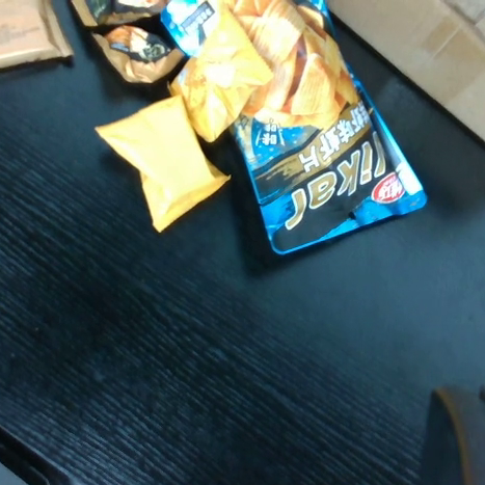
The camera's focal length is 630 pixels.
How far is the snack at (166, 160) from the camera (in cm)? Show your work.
True size ≈ 8.3 cm
Endpoints: (137, 112), (193, 206)
Apparent size = √((193 - 137)² + (206 - 112)²) = 109 px
Depth = focal length × true size / apparent size = 630 × 8.3 / 109 = 48.0 cm
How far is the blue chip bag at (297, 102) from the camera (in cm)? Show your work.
True size ≈ 10.9 cm
Endpoints: (233, 134), (352, 76)
Apparent size = √((352 - 233)² + (134 - 76)²) = 132 px
Depth = focal length × true size / apparent size = 630 × 10.9 / 132 = 52.0 cm
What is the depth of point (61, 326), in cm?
46.0
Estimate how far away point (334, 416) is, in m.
0.48
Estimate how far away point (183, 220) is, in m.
0.49
